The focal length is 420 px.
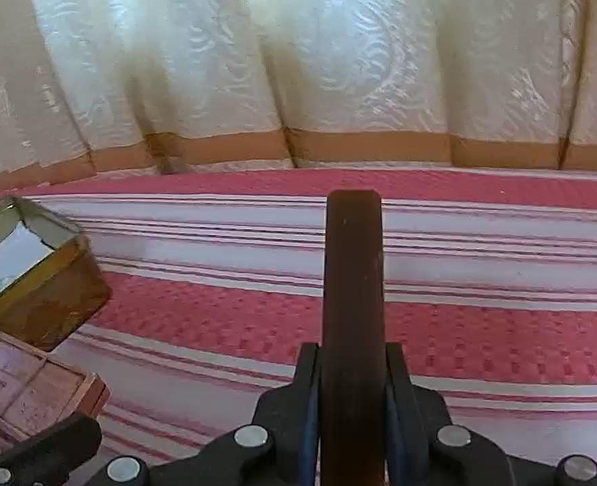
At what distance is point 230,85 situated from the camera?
358 millimetres

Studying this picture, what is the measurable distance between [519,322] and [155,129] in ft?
1.28

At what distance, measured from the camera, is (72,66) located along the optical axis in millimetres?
367

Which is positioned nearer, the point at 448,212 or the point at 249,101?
the point at 448,212

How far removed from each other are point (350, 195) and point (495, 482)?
8.5 centimetres

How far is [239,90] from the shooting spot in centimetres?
36.0

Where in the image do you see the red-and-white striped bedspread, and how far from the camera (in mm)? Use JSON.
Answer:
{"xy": [581, 324], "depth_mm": 184}

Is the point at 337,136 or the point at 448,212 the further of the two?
the point at 337,136

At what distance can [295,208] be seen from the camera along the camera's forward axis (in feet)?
1.09

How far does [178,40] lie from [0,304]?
26.9 cm

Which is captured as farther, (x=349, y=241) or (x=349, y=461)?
(x=349, y=241)

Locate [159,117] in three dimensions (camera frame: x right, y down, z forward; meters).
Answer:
(-0.148, -0.130, 0.411)

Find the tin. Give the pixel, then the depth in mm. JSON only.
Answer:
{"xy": [63, 269], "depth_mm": 231}

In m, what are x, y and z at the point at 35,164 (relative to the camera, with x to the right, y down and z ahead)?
(-0.360, -0.105, 0.479)

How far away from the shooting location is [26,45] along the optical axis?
36.9 cm

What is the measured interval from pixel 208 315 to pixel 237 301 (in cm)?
2.0

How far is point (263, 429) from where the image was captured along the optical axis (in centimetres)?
8.0

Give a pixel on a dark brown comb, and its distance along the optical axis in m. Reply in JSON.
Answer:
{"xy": [352, 358], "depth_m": 0.100}

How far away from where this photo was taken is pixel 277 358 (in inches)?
8.07

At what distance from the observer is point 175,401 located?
18.9cm
